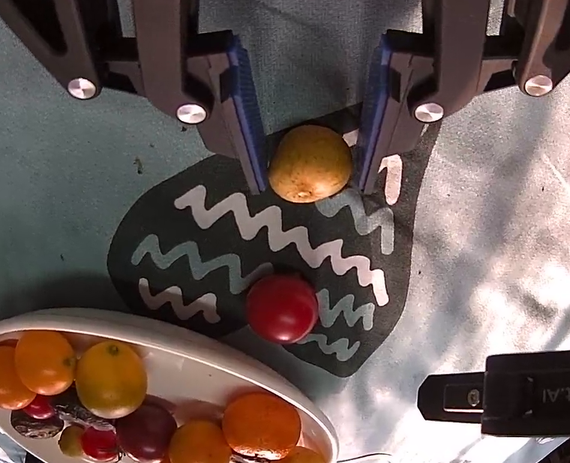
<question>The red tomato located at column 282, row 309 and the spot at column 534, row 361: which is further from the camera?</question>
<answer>the red tomato located at column 282, row 309</answer>
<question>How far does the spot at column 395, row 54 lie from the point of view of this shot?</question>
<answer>6.8cm</answer>
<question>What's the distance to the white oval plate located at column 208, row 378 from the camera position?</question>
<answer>19.2cm</answer>
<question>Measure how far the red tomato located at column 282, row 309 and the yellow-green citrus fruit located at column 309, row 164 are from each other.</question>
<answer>6.4cm</answer>
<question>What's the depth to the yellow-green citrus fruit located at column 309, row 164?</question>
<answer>11.4cm</answer>
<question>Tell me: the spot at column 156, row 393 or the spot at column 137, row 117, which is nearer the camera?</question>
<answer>the spot at column 137, row 117</answer>
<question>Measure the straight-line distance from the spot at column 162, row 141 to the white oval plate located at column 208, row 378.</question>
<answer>13.2cm</answer>
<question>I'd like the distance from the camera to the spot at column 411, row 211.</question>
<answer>14.8cm</answer>
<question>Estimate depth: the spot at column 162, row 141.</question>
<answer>12.7cm</answer>
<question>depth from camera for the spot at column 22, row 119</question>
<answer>11.4cm</answer>
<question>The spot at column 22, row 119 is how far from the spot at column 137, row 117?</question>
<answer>5.1cm</answer>
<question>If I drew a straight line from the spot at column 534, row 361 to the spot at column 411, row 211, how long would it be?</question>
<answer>9.0cm</answer>
